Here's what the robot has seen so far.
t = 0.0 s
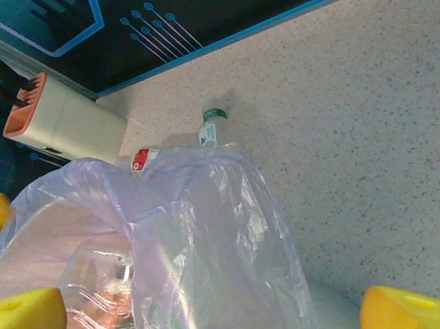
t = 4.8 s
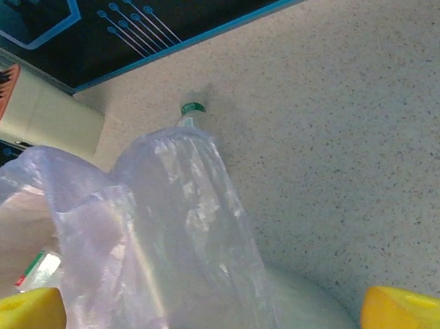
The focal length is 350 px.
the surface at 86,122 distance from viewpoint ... 73.7 cm
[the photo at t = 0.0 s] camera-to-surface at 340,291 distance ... 37.8 cm
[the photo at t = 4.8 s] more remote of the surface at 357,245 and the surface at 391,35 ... the surface at 391,35
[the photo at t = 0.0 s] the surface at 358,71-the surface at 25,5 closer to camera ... the surface at 358,71
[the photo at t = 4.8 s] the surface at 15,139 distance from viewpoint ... 66.2 cm
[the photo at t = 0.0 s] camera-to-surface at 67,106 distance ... 67.7 cm
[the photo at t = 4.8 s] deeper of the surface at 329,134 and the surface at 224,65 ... the surface at 224,65
